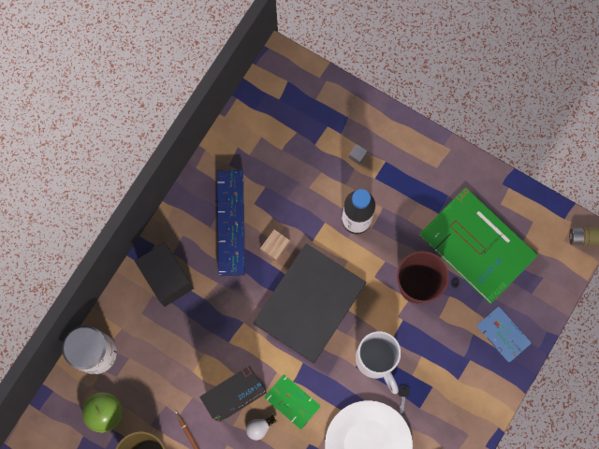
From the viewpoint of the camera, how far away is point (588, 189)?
107.58 inches

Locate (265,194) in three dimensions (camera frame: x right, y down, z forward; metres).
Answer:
(-0.062, -0.055, 1.954)

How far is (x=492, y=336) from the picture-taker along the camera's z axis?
1897 mm

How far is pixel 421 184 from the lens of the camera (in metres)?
1.956

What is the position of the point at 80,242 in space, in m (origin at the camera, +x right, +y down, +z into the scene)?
(-0.555, 0.046, 2.712)

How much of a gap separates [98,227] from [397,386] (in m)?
1.167

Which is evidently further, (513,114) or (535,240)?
(513,114)

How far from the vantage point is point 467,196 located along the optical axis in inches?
76.22

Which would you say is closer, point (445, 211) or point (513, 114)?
point (445, 211)

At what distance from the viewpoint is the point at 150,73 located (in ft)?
9.202

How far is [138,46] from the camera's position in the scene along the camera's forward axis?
2821 mm

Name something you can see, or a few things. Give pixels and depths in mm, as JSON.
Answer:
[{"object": "bottle", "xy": [358, 211], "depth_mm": 1801}, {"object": "cube", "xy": [357, 154], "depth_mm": 1943}]

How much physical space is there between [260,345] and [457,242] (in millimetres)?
395

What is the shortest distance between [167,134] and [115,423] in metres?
0.499

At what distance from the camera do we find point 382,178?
1.959 meters

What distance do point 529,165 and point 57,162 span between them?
1.210 meters

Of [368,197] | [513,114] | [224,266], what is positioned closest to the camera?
[368,197]

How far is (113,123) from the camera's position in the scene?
2777 mm
